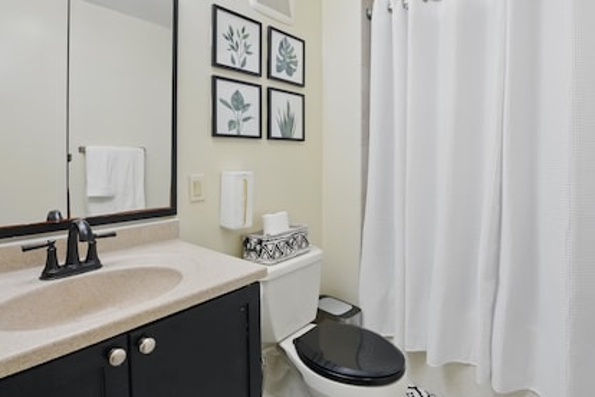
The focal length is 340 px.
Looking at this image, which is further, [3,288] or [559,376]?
[559,376]

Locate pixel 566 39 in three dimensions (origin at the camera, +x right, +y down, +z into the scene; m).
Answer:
(0.95, -0.56, 1.09)

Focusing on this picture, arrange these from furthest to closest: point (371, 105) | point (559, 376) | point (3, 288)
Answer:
point (371, 105), point (559, 376), point (3, 288)

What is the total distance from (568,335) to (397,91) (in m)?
1.17

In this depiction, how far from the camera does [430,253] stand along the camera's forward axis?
1.58 m

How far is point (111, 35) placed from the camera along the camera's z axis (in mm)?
1132

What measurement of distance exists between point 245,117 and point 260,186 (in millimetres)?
325

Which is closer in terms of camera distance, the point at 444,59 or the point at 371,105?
the point at 444,59

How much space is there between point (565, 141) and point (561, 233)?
325 millimetres

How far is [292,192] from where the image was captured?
1.75 meters

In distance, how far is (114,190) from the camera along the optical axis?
1.18 m

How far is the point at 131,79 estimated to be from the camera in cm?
118

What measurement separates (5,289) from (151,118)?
2.09ft

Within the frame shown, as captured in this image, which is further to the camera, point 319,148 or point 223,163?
point 319,148

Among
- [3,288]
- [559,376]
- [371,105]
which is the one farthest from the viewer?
[371,105]

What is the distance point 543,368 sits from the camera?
4.27ft

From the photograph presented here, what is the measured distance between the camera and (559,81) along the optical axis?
3.73 feet

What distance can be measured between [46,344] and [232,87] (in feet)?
3.57

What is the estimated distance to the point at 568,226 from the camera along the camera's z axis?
1.14 m

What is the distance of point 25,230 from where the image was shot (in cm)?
102

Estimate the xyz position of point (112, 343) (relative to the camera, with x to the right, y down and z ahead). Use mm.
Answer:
(-358, 276, 726)

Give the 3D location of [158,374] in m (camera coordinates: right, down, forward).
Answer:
(-0.30, 0.37, 0.80)

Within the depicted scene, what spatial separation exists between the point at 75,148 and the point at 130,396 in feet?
2.40
